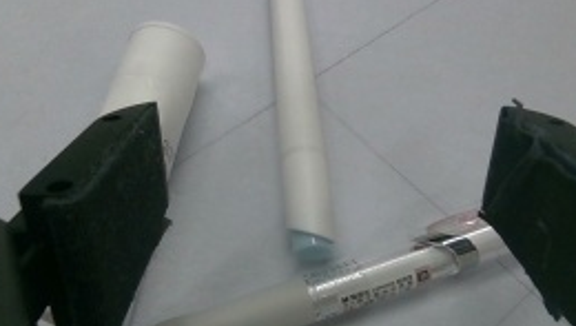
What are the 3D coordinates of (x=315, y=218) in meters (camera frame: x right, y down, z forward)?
(0.007, 0.014, 0.123)

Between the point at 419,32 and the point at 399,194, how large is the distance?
2.72 inches

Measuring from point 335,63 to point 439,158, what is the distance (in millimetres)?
50

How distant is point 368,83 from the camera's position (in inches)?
6.39

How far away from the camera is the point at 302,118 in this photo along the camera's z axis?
14.5cm

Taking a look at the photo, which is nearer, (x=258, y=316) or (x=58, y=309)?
(x=58, y=309)

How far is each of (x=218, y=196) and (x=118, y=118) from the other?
0.049 m

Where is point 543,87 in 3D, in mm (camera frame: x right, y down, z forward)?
(85, -25, 158)

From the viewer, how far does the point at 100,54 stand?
17.6cm

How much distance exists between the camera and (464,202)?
0.136 metres

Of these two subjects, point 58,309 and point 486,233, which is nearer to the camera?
point 58,309

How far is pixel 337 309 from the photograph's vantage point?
0.114 metres

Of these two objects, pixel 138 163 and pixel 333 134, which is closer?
pixel 138 163

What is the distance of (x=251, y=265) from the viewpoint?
0.422ft

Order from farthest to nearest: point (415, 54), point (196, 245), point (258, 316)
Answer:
point (415, 54) → point (196, 245) → point (258, 316)

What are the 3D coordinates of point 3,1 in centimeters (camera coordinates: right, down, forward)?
(-11.4, -6.5, 19.6)

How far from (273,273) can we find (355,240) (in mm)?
24

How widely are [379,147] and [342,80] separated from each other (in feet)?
0.097

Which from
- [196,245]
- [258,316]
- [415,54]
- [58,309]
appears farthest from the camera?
[415,54]

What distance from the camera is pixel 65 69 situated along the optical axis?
17.3 centimetres

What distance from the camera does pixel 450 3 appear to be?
18.3cm

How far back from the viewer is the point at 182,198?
0.141 metres
